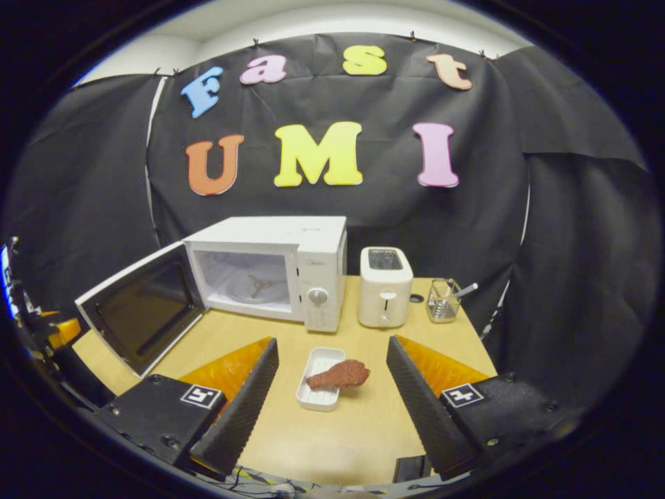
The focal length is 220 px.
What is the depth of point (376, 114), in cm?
70.4
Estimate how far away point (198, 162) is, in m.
0.85
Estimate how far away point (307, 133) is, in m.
0.78
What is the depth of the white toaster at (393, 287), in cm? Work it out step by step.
Physical size ≈ 11.5 cm
Opposite edges: (361, 286), (411, 288)
Size in the image = √((411 - 361)² + (288 - 286)²) = 50 px
Distance = focal length × physical size / size in the image = 220 × 11.5 / 50 = 50.6 cm
